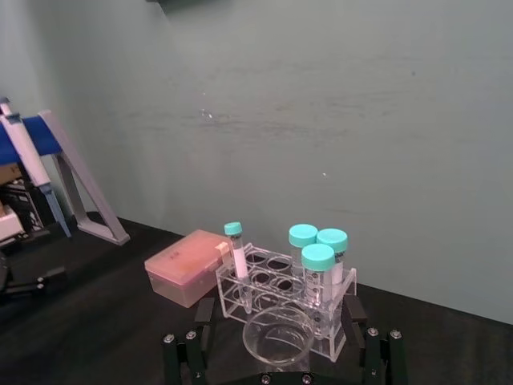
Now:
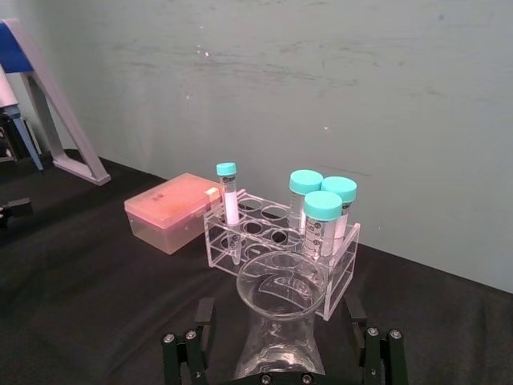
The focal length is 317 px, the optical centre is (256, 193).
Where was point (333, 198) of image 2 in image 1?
[326, 250]
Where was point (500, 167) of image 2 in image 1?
[490, 199]
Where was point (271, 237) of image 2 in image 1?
[277, 286]
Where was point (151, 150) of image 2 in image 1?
[164, 204]
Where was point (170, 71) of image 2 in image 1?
[178, 133]
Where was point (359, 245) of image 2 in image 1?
[360, 286]
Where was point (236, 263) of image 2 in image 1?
[248, 312]
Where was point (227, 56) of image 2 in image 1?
[229, 117]
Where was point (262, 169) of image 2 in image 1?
[270, 216]
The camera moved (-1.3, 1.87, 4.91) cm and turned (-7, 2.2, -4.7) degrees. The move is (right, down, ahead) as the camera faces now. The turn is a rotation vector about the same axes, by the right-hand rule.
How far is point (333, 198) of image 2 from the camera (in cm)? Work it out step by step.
Same point in image 1: (326, 250)
Lens distortion: small
With the camera's turn undone = (326, 250) rotated by (7, -2.2, 4.7) degrees = (309, 215)
Disparity in x = 309 - 333 = -24 px
Pixels from centre = 309 - 256 = 53 px
Depth = (focal length · move right - pixels from centre · move ahead) / disparity = (317 · (-1.3) - 53 · 4.91) / (-24) = (-412.1 - 260.23) / (-24) = -672.33 / (-24) = 28.0 cm
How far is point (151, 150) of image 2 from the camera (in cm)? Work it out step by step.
Same point in image 1: (164, 204)
Lens distortion: small
With the camera's turn undone = (164, 204) rotated by (7, -2.2, 4.7) degrees = (151, 157)
Disparity in y = 157 - 150 = 7 px, too small to triangulate
Estimated depth ≈ 106.9 cm
